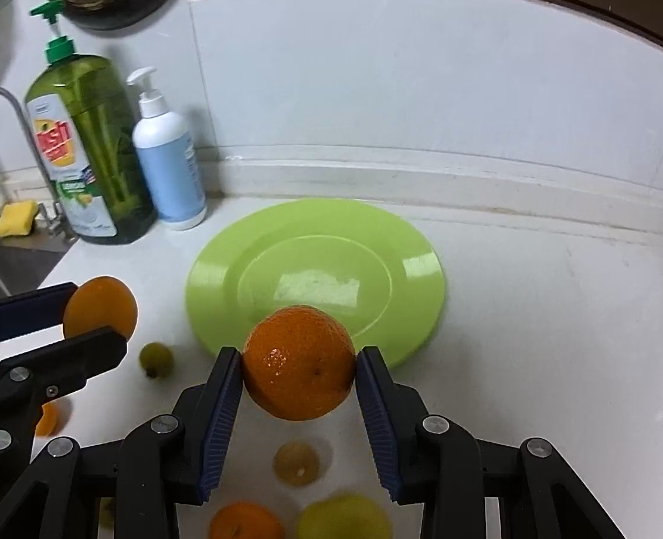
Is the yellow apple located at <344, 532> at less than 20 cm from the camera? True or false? true
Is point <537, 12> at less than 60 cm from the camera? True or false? true
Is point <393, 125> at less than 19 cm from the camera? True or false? false
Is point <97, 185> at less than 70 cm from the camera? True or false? true
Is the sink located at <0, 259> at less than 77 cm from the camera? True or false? true
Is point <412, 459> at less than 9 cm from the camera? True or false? true
